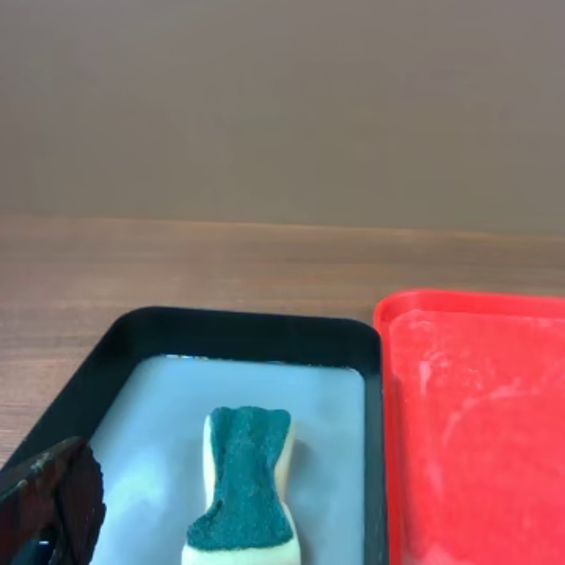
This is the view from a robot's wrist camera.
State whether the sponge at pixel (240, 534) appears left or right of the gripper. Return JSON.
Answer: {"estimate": "left"}
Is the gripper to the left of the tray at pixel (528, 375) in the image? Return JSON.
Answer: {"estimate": true}
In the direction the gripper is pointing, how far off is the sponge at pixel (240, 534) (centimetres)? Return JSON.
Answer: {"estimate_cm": 8.5}
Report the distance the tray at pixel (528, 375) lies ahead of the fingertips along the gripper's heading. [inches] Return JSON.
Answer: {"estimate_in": 9.6}
